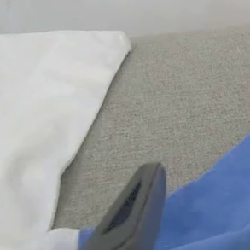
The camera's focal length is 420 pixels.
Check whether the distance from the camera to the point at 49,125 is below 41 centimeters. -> Yes.
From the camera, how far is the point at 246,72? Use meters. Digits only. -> 0.304
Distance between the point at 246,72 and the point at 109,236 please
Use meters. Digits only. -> 0.242
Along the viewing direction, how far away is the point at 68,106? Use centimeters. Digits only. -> 29.5
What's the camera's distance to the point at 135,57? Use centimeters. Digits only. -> 34.7
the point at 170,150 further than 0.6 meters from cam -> No.
